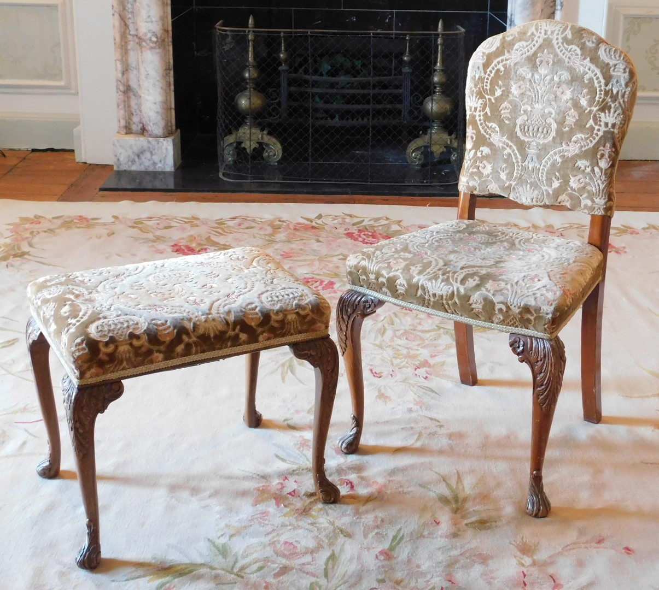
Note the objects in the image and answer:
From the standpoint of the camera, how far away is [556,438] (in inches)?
68.8

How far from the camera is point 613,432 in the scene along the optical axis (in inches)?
69.8

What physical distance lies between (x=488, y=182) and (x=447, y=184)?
1.89 m

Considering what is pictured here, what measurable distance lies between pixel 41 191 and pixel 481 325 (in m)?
2.56

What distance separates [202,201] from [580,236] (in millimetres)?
1503

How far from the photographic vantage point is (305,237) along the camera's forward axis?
9.68 feet

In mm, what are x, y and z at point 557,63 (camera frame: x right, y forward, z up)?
(443, 1594, 452)

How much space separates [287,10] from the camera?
4051 mm

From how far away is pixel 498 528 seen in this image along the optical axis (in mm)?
1467

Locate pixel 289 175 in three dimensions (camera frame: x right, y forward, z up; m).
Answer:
(-0.18, 3.71, 0.54)

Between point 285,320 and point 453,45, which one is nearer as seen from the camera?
point 285,320

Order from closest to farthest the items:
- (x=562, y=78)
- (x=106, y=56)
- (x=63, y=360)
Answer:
(x=63, y=360)
(x=562, y=78)
(x=106, y=56)

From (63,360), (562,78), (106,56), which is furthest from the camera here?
(106,56)

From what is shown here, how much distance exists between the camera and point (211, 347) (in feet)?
4.36

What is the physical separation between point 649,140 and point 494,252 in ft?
9.39

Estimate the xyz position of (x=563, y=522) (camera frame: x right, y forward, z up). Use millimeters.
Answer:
(424, 1483, -412)

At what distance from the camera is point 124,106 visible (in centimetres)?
369

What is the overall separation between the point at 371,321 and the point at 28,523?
3.69 ft

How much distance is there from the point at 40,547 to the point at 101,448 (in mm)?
315

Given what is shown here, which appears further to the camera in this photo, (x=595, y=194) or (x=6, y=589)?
(x=595, y=194)

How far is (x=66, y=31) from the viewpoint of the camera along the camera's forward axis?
4.00 m

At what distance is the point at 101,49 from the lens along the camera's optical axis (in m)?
3.70

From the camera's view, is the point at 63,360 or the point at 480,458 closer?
the point at 63,360
